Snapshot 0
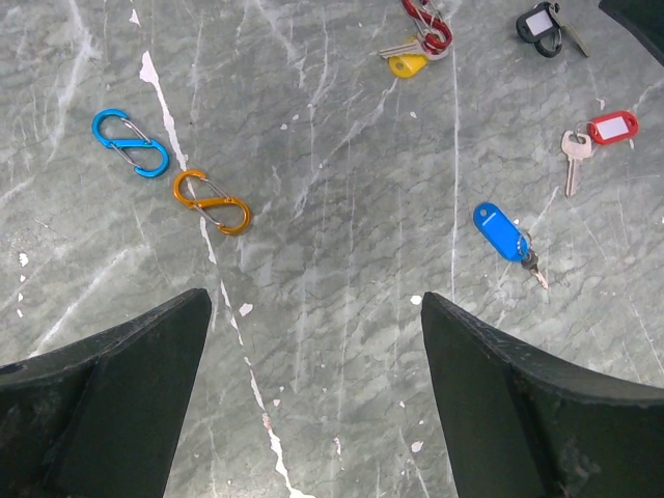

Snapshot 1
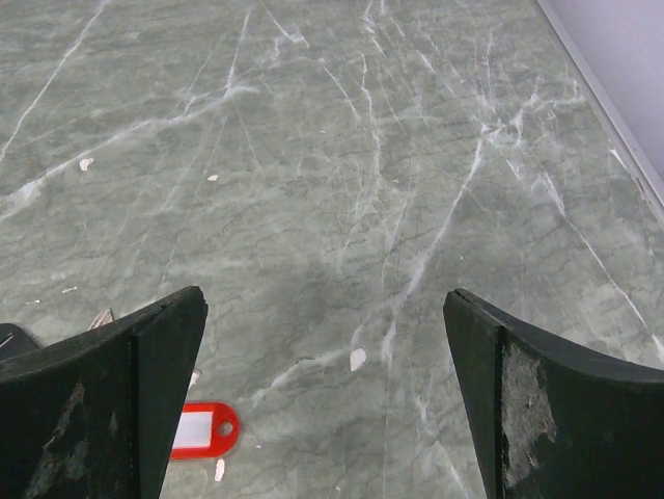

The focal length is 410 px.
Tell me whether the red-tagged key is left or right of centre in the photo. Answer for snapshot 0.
right

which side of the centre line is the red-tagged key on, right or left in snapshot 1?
left

